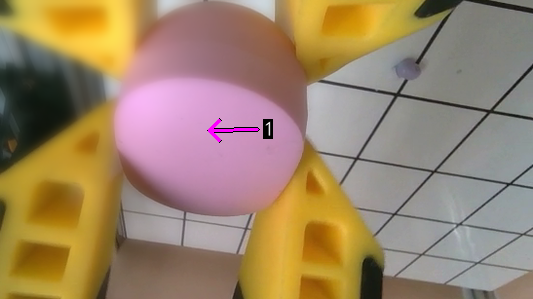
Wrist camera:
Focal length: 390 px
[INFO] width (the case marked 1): 0.04m
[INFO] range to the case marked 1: 0.07m
